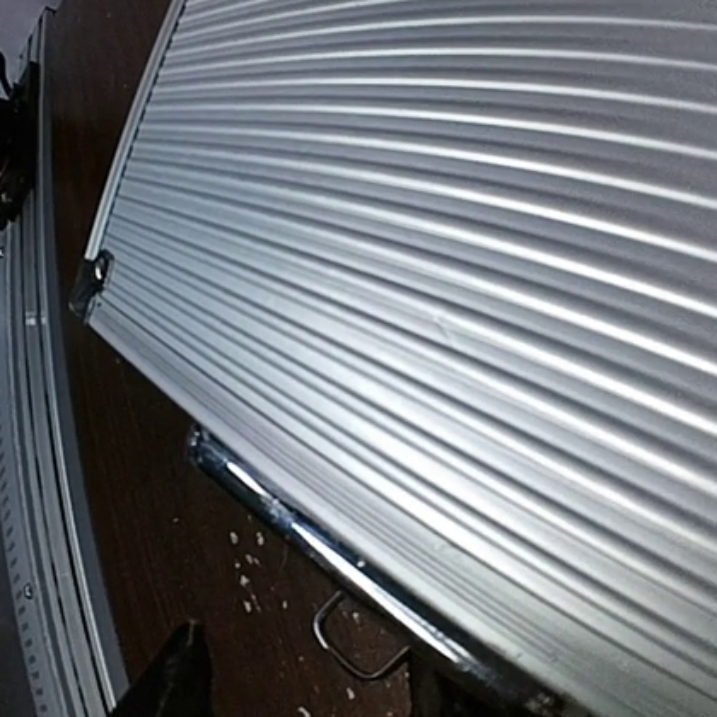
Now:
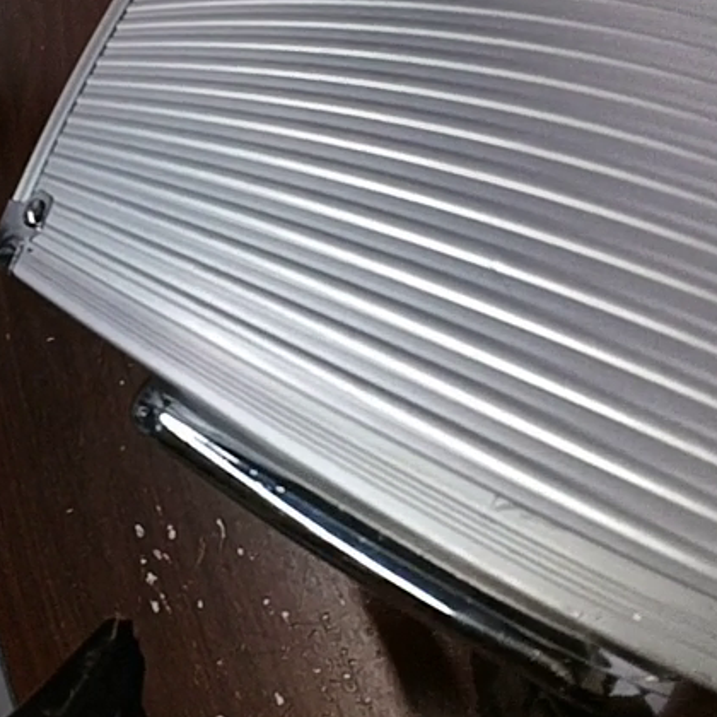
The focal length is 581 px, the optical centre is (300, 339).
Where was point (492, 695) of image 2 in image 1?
on the gripper
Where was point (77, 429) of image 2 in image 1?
[180, 446]
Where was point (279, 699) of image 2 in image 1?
[350, 694]
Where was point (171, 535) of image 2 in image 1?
[260, 541]
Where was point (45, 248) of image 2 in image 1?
[110, 303]
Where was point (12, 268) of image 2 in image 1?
[88, 321]
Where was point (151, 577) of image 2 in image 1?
[244, 580]
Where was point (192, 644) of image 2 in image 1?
[278, 641]
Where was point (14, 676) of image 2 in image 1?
[132, 671]
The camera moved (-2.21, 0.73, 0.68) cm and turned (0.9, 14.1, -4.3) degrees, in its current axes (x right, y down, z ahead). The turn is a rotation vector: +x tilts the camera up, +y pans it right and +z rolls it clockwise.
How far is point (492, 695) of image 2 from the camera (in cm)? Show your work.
Match in image 1: it moves with the camera, so can't triangulate
Depth ≈ 8.2 cm
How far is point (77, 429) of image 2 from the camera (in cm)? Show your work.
Match in image 1: (180, 446)
Lens distortion: too large to triangulate
Depth ≈ 18.7 cm
